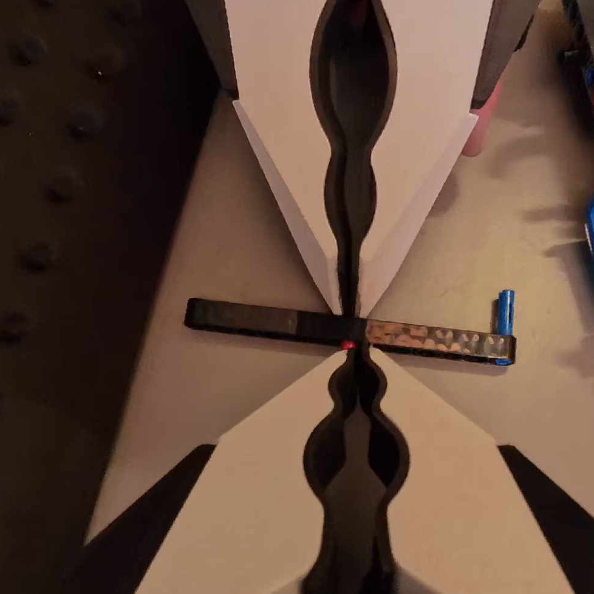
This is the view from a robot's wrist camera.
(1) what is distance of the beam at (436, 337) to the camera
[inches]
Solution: 5.9
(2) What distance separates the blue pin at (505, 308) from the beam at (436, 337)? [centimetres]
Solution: 2.4
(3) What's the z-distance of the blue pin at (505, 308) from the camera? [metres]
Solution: 0.151
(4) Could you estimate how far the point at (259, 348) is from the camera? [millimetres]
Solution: 158
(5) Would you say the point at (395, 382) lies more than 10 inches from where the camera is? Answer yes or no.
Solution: no
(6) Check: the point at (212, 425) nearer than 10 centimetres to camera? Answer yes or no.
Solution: no
